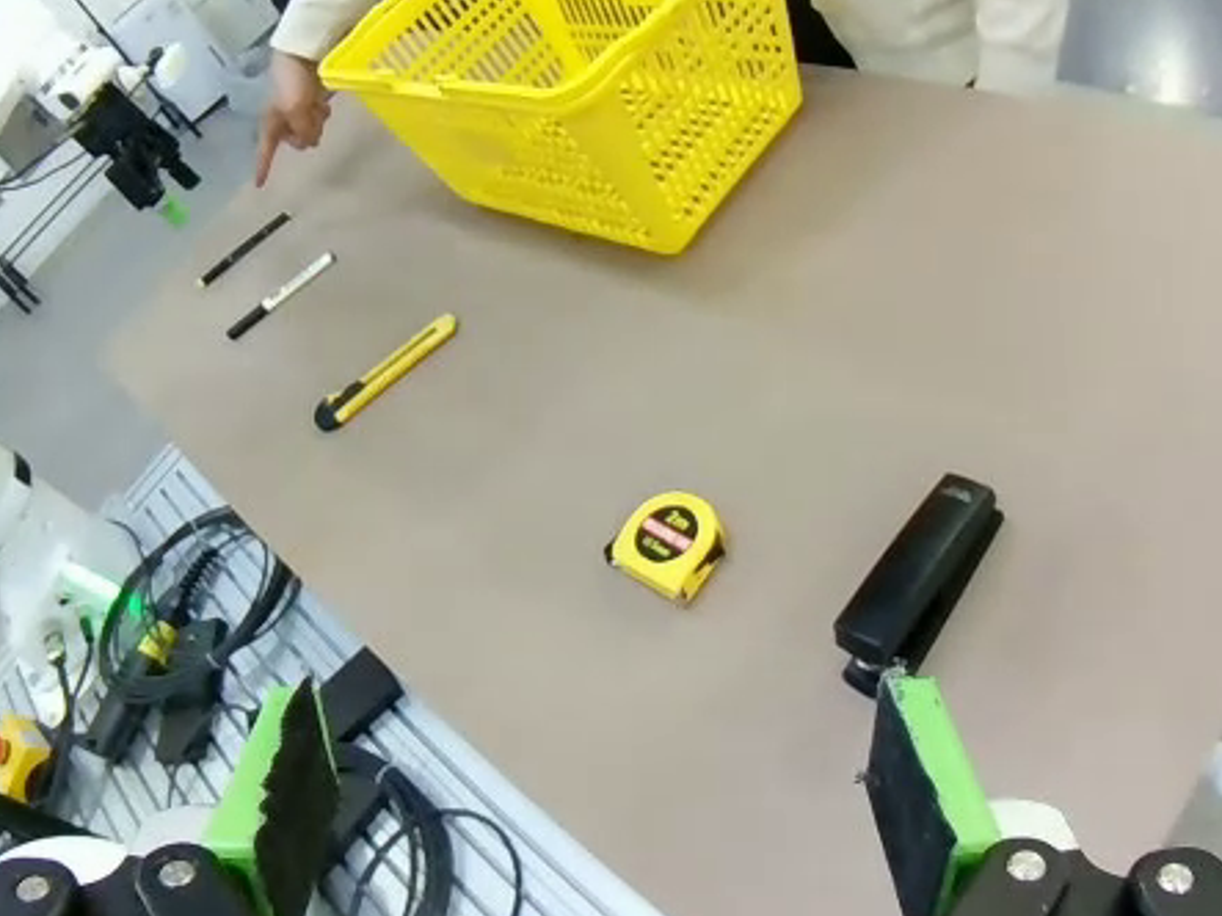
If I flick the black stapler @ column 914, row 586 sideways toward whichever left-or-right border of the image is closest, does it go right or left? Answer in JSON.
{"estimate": "right"}
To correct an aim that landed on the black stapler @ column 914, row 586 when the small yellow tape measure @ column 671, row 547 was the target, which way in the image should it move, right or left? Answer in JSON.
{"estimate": "left"}
